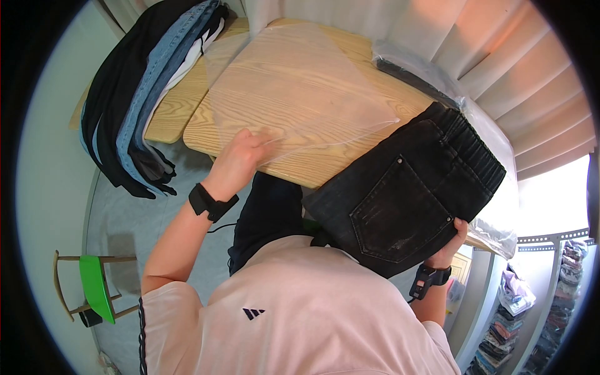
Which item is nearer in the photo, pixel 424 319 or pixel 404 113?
pixel 424 319

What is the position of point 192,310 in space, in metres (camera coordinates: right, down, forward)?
(-0.147, 0.145, 0.176)

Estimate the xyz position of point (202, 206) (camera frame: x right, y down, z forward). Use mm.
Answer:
(-159, 17, 254)

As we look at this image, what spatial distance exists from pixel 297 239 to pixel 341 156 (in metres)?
0.214

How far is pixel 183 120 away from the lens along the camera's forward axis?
1.230 ft

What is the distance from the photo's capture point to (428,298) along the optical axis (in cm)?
27.9

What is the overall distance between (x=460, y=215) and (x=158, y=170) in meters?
0.768

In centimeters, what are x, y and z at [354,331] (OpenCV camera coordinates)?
(4.6, 14.3, 16.0)

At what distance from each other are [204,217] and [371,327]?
273 mm

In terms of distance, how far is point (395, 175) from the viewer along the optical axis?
264mm

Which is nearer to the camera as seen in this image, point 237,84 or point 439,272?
point 439,272

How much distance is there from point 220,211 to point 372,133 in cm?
34.4

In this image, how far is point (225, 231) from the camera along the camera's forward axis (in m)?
1.021

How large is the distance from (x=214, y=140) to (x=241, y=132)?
0.114m

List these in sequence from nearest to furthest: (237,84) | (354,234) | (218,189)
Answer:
(218,189), (354,234), (237,84)

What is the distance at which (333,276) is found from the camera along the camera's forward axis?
23.5cm

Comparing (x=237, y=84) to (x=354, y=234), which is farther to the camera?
(x=237, y=84)

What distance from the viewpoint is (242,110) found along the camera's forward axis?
1.257 feet

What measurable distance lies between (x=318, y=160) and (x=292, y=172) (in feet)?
0.193

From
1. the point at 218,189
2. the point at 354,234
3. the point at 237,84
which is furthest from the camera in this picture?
the point at 237,84

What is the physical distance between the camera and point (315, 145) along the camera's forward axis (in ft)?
1.248

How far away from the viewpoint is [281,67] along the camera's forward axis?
420 mm

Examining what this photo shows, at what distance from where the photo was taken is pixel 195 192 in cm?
25.9
